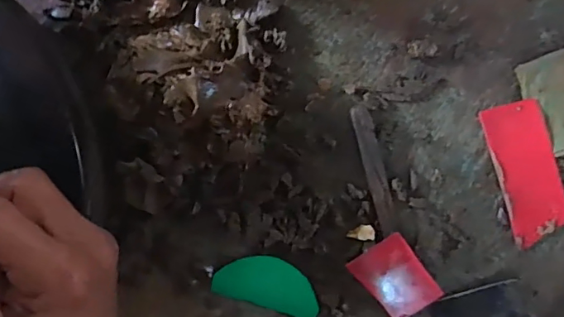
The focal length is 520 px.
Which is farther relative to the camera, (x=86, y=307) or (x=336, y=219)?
(x=336, y=219)

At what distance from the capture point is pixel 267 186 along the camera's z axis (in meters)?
0.40

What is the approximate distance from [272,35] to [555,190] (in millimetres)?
254

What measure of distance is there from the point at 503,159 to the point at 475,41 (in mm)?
96

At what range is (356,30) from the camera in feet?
1.33

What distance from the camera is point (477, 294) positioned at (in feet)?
1.39

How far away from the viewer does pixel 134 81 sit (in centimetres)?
35.3

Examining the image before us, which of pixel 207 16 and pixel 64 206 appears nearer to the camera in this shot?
pixel 64 206

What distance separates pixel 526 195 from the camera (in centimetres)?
41.5

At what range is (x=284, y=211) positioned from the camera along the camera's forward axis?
402mm

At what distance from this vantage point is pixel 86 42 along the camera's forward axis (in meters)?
0.38

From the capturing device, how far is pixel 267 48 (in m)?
0.40

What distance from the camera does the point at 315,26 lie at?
1.327 ft

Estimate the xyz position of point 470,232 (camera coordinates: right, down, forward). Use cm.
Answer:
(14.9, 5.8, 42.0)

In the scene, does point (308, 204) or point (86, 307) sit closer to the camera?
point (86, 307)

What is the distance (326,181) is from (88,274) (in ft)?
0.71

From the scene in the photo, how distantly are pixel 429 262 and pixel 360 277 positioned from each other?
5.8 centimetres

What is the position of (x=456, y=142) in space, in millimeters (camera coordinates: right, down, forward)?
(139, -13, 417)

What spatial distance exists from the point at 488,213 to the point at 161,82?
27.4cm

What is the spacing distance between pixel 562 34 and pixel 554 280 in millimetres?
197

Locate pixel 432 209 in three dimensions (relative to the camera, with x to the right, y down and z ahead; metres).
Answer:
(0.119, 0.040, 0.418)
